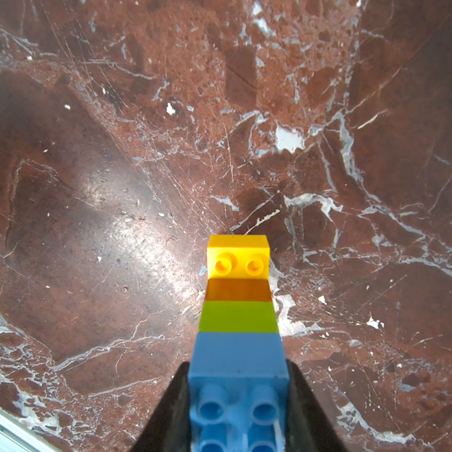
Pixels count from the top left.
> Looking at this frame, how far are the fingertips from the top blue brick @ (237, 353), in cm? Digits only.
1.3
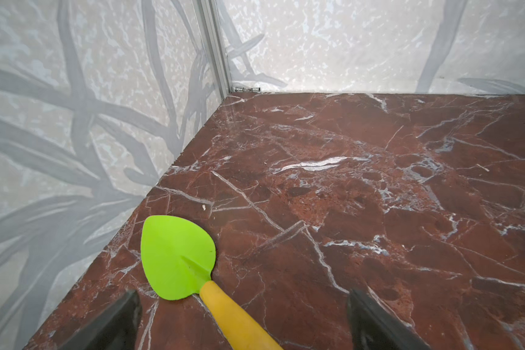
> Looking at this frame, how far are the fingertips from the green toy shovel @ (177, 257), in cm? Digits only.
15.1
